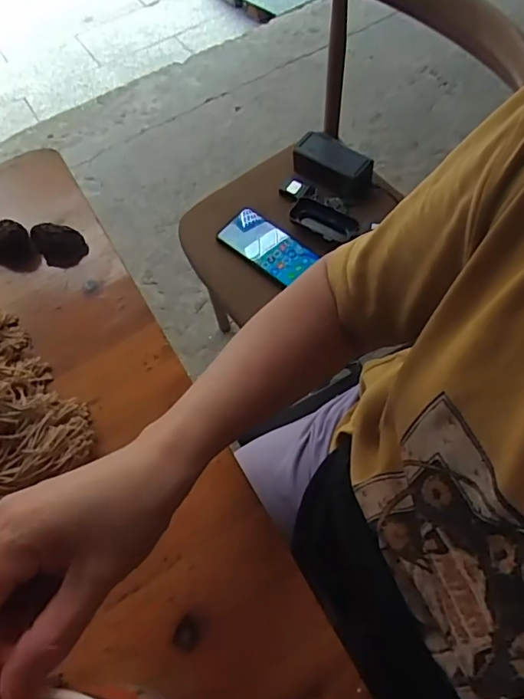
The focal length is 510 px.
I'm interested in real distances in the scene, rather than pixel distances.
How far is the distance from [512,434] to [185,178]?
4.028ft

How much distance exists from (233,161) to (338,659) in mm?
1303

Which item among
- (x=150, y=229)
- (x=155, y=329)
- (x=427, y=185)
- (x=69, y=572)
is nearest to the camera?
(x=69, y=572)

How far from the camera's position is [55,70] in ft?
5.86

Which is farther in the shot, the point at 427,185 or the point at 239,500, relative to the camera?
the point at 239,500

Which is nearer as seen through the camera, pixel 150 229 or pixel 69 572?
pixel 69 572

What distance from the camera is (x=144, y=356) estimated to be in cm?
42.7

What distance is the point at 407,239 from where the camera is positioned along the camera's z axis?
308mm

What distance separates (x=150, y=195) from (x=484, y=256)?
47.41 inches

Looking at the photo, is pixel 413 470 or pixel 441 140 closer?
pixel 413 470

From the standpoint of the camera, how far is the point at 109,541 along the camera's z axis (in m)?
0.24

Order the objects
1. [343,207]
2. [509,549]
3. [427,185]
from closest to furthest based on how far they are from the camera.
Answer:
[509,549] < [427,185] < [343,207]

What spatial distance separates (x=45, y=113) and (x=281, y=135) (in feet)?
2.61

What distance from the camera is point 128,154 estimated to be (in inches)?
55.33

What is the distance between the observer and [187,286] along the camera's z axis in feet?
4.14

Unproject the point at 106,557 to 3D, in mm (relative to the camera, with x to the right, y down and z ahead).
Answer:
(-71, 95, 233)

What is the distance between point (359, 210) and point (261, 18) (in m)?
1.16

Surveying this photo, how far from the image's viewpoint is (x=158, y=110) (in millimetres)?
1451

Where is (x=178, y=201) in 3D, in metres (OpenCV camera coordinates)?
(-0.219, -0.386, 1.341)

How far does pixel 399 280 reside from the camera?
324 mm

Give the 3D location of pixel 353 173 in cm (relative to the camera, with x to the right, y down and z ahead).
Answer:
(14.2, -27.3, 79.8)

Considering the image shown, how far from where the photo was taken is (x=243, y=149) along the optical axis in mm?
1416

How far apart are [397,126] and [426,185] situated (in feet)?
4.22
